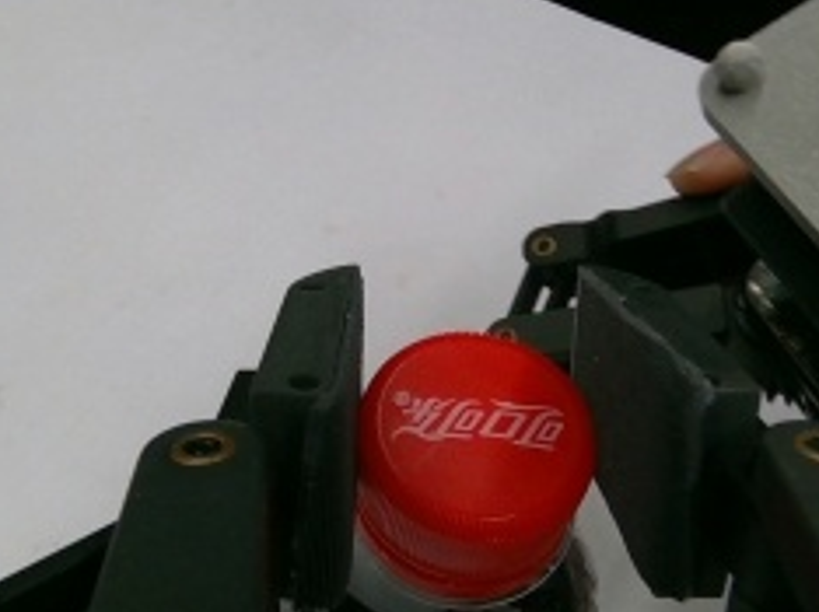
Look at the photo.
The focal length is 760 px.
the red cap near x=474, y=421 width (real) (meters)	0.028
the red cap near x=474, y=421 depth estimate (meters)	0.094
